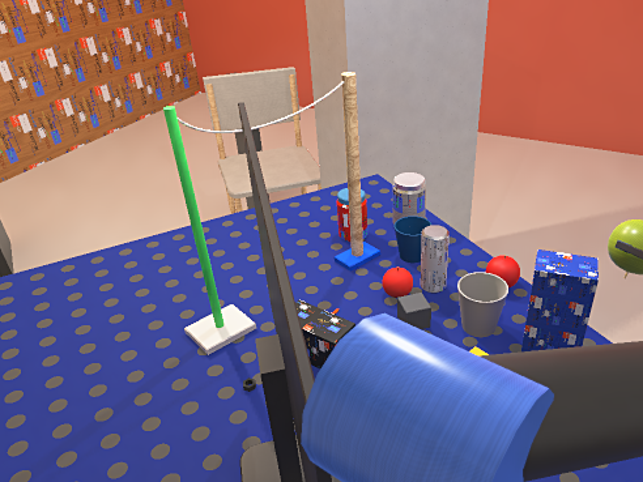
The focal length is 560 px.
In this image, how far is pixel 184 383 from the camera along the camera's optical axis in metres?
0.963

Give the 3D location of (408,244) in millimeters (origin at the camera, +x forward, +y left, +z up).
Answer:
(1173, -185, -9)

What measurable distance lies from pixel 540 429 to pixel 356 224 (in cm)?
92.9

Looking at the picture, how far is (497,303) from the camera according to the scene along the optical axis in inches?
36.77

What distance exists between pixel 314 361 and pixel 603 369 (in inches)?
28.00

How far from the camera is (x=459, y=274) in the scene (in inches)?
45.44

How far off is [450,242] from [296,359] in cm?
99.0

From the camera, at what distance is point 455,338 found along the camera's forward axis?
0.991m

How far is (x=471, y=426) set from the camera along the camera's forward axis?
0.728 ft

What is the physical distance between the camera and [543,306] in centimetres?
87.0

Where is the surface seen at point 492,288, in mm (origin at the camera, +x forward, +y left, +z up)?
(1002, -315, -87)

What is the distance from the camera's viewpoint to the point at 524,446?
9.36 inches

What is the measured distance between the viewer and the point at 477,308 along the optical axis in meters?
0.943

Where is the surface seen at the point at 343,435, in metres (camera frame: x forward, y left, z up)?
(0.249, -0.010, -0.088)

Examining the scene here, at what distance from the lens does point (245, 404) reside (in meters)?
0.911
